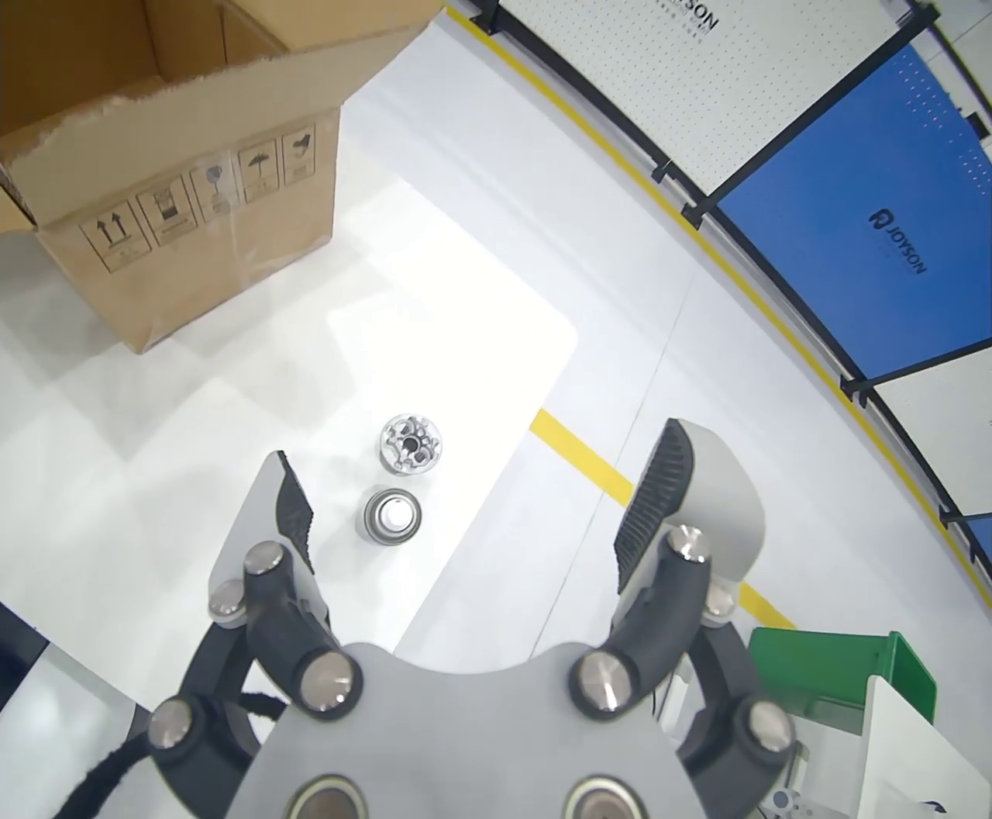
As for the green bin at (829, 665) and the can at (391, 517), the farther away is the green bin.
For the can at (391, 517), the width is two inches.
